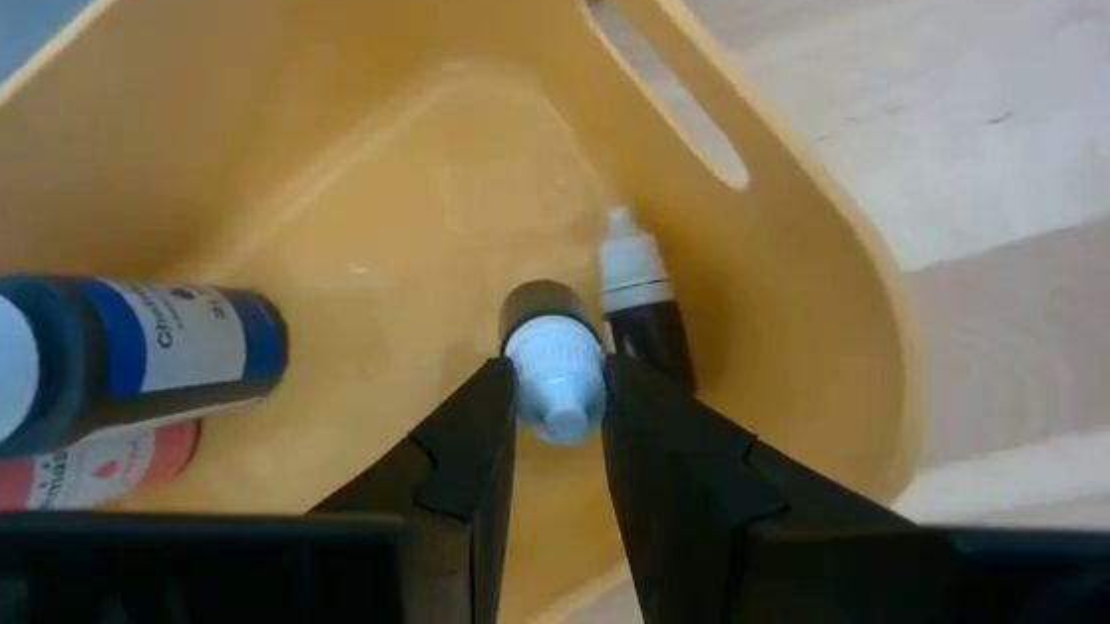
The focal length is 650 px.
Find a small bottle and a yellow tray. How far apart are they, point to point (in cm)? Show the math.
Small bottle: pixel (28, 364), depth ≈ 10.8 cm
Yellow tray: pixel (339, 124), depth ≈ 17.9 cm
Gap across the image ≈ 6.8 cm
Depth gap = 17.9 - 10.8 = 7.1 cm
Straight-line distance = √(gap across the image² + depth gap²) = √(6.8² + 7.1²) = 9.8 cm
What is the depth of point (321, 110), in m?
0.170
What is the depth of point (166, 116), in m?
0.142
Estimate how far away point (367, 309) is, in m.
0.186
